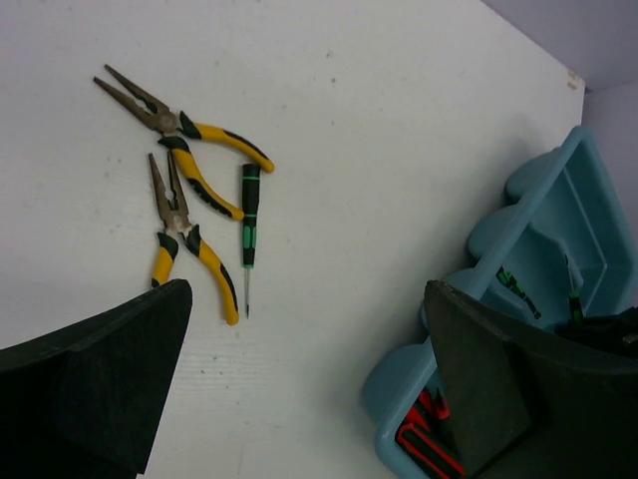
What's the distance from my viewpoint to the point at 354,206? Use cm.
43.9 cm
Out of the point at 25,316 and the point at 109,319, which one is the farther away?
The point at 25,316
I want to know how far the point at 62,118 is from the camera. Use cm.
29.2 cm
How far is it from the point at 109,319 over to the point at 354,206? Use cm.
35.7 cm
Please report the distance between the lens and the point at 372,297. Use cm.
45.5 cm
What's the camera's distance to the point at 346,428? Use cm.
44.0 cm
